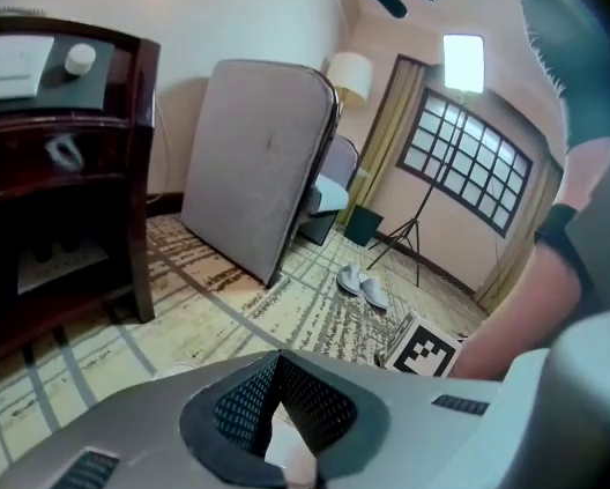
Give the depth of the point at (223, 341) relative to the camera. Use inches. 12.5 in
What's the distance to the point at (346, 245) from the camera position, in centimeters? 139.6 cm
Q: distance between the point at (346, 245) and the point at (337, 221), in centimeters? 79.6 cm
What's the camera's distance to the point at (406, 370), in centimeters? 14.3 cm
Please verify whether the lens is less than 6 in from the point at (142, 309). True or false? false
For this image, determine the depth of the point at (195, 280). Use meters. 0.441 m
